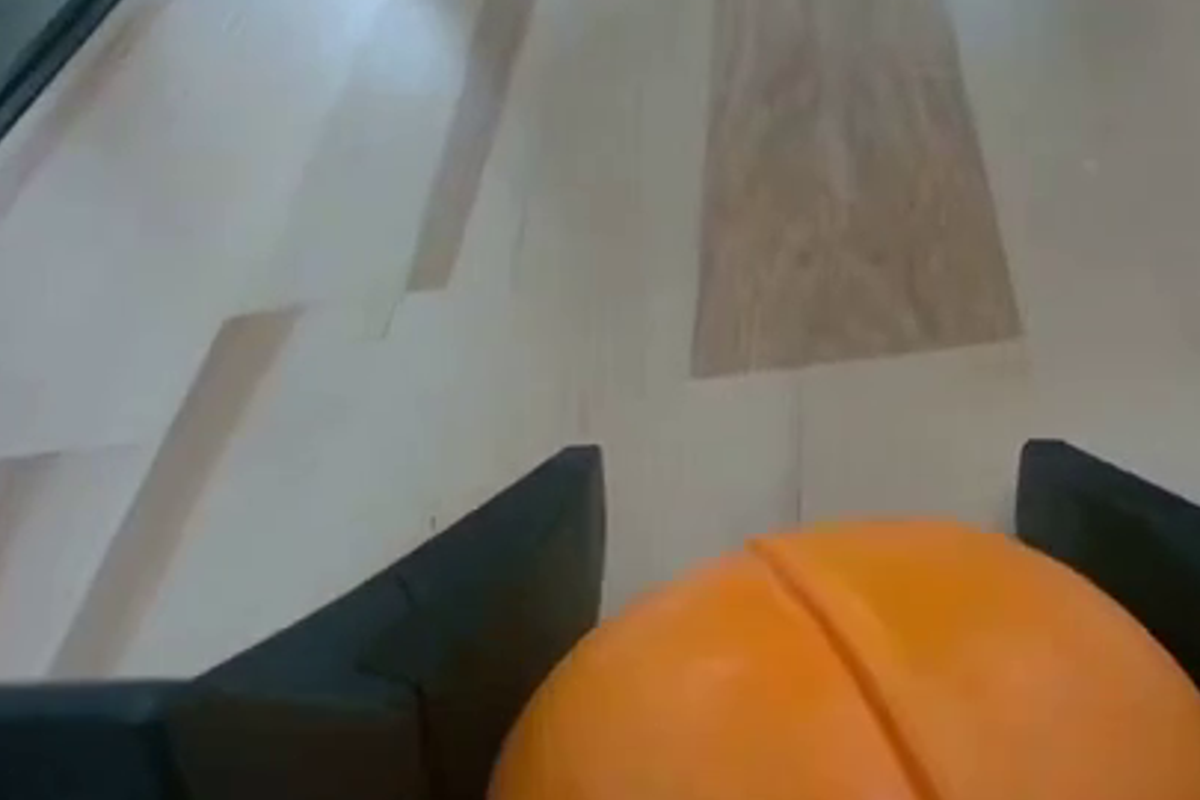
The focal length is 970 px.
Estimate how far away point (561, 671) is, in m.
0.069
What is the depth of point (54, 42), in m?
0.269
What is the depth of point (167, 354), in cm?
16.4
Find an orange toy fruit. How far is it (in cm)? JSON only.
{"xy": [881, 682], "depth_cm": 5.6}
